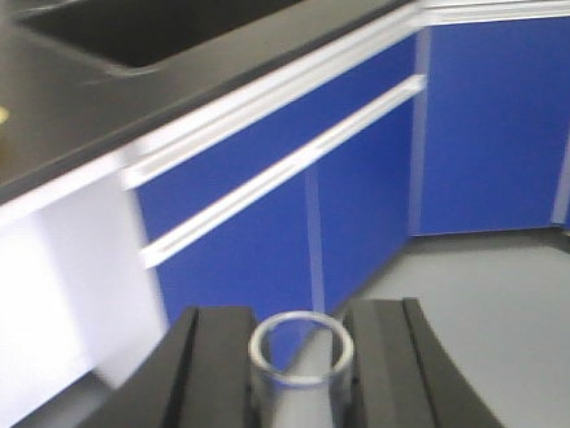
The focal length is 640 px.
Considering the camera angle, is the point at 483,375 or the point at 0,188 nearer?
the point at 0,188

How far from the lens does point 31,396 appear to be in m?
1.334

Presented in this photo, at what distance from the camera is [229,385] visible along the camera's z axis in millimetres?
101

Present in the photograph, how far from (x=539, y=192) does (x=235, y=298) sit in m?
0.896

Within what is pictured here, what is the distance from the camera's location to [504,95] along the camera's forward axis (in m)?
1.463

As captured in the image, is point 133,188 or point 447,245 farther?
point 447,245

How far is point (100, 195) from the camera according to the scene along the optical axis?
0.964m

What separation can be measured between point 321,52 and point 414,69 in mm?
384

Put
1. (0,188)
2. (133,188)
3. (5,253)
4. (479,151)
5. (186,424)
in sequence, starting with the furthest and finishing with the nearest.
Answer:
(479,151), (5,253), (133,188), (0,188), (186,424)

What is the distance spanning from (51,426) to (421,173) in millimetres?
1011

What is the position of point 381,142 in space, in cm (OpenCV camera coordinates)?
(21.3, -15.9, 140.4)

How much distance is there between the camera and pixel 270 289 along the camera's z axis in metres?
1.271

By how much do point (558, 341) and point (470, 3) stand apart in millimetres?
786

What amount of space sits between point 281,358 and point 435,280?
1.603 meters

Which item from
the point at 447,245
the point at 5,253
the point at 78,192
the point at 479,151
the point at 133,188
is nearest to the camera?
the point at 133,188

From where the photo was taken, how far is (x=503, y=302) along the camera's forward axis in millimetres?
1582

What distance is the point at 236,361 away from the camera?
0.351ft

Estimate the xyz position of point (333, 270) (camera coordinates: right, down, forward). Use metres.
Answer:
(0.108, 0.127, 1.437)

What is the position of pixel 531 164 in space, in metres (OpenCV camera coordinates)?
(0.613, -0.124, 1.581)

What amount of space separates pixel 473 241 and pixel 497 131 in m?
0.372

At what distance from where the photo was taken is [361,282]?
1.573 metres

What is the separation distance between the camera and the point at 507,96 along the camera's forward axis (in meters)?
1.466

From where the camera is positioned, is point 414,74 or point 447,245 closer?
point 414,74
